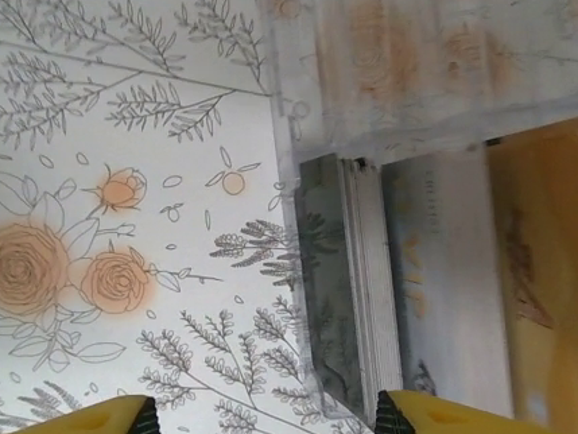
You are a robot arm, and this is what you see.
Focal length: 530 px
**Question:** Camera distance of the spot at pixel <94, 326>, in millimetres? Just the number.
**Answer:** 220

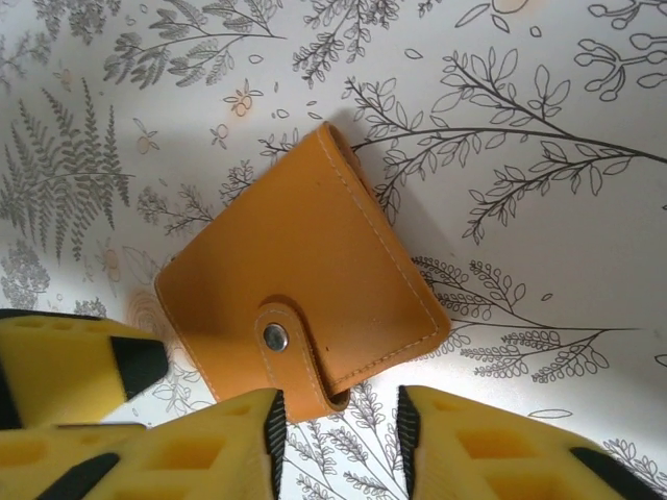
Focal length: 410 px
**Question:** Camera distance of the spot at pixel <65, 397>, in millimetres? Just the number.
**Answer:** 156

